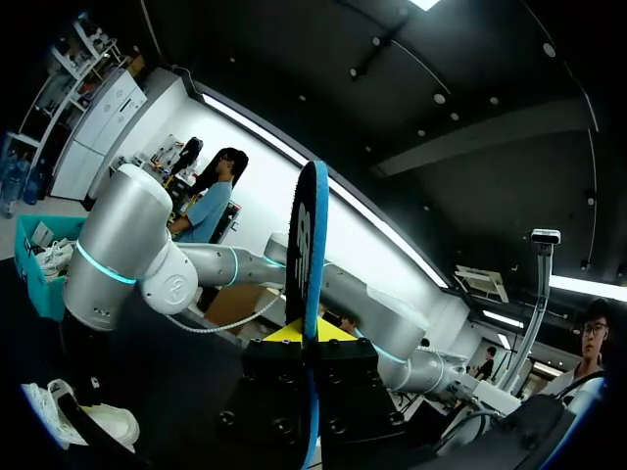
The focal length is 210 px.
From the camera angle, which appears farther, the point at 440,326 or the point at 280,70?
the point at 440,326

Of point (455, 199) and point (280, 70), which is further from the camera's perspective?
point (455, 199)

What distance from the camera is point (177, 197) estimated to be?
233.6cm

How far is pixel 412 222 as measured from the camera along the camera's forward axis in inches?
135.72

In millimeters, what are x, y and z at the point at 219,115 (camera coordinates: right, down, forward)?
(-1605, -2184, 2883)

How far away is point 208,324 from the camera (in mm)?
858

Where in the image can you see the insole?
[310, 245]

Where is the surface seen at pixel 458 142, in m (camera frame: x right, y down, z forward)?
(1.387, -0.924, 1.439)

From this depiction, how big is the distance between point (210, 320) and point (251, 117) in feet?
9.28

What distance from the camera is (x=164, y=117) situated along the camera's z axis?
2.44 m

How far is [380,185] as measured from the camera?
3.25 metres

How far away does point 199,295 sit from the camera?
2.61 m

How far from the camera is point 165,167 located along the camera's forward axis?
2599 millimetres

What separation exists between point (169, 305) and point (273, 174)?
3194mm

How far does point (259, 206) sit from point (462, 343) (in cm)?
648.8

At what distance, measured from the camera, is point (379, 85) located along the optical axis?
5.762 ft

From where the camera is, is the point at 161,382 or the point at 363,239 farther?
the point at 363,239

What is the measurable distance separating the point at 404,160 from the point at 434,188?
943 millimetres
